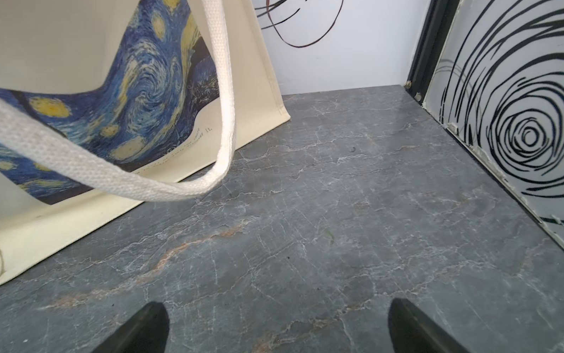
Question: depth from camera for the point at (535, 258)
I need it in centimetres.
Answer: It's about 20.1 cm away.

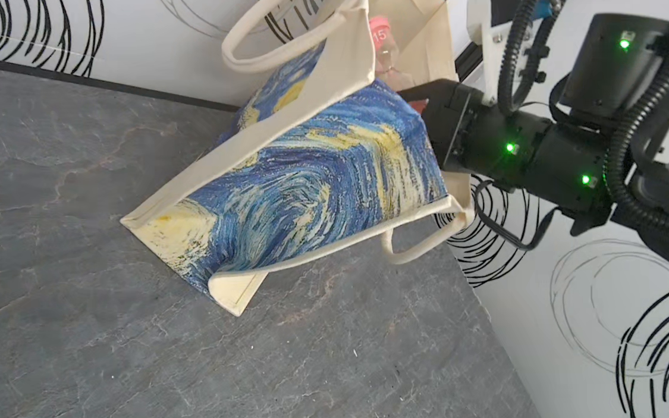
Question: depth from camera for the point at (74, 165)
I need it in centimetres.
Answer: It's about 42.3 cm away.

